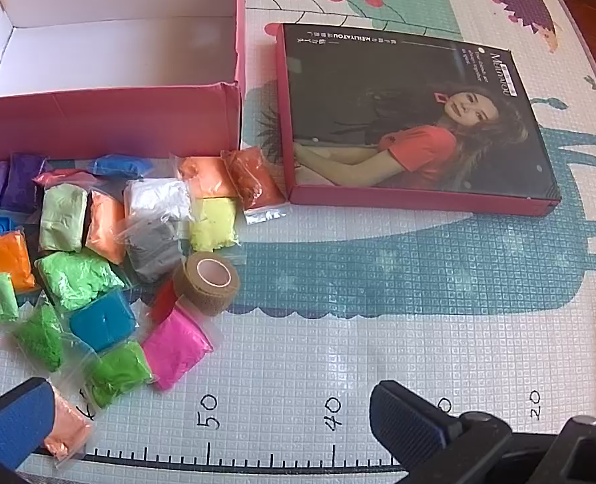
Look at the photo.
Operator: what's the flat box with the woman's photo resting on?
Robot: It's lying on the patterned mat.
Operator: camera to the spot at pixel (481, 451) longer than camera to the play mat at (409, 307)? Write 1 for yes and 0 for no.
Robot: 0
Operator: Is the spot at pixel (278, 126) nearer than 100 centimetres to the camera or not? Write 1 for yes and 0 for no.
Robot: 1
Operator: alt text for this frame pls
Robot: Colorful bagged packets, a roll of tan tape and a box with a woman on its lid sit on a patterned mat.
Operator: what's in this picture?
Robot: A gripper's dark jaws reach over a printed mat holding many small bright packets in clear plastic, a roll of tape, an open pink box and a flat box with a woman's photo on it.
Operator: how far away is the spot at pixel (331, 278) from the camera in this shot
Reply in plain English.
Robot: The distance between the lens and the spot at pixel (331, 278) is 43.7 centimetres.
